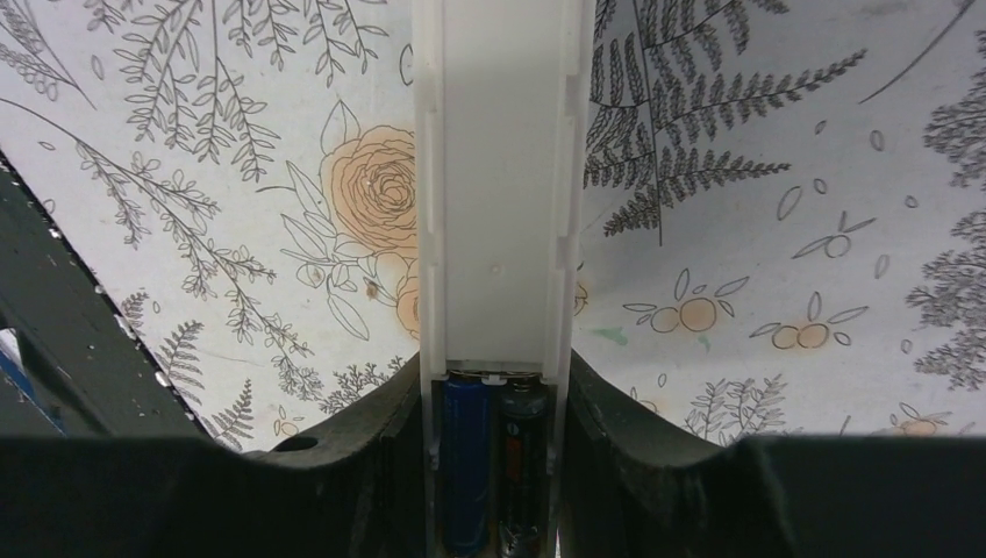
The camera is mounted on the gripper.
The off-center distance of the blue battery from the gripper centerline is 6 mm to the left.
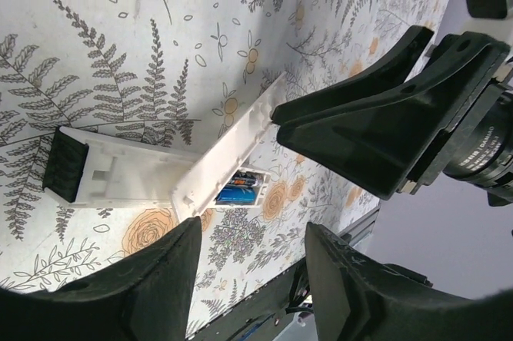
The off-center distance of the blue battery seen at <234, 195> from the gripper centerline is 15 mm to the left.
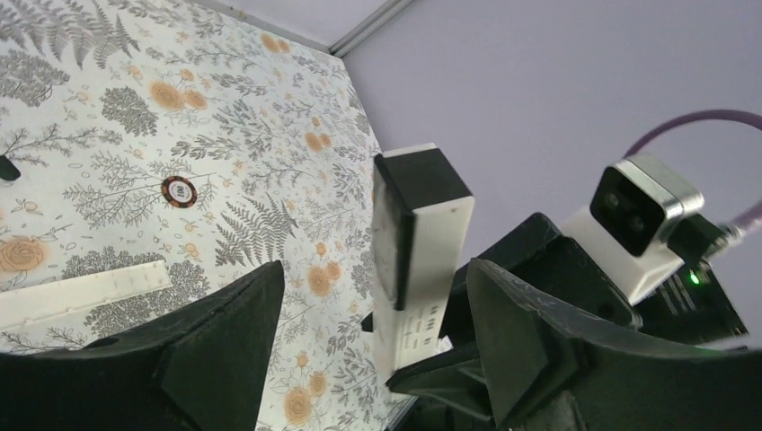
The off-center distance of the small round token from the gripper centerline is 231 mm to the left.
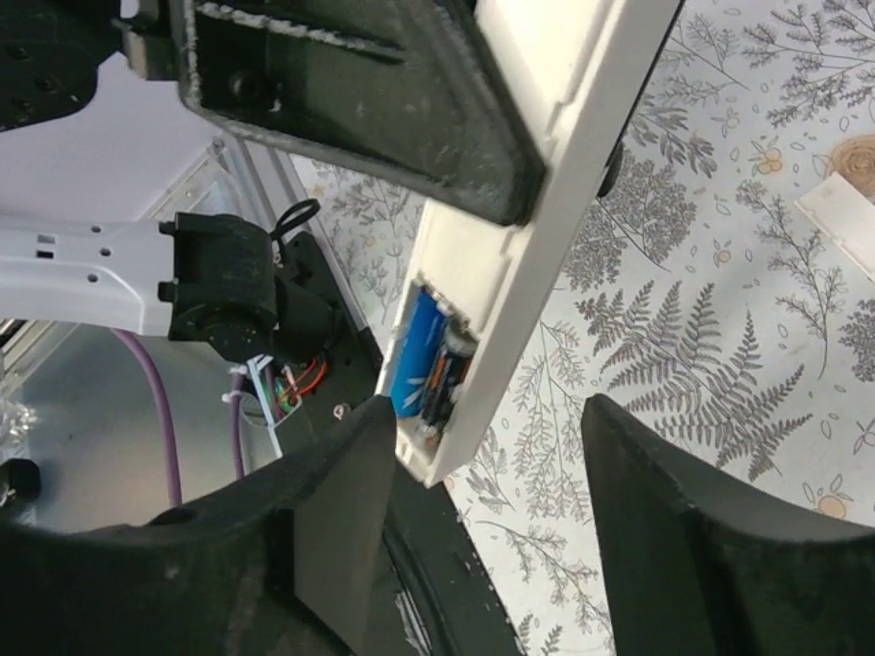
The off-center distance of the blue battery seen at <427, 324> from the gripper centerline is 15 mm to the left.
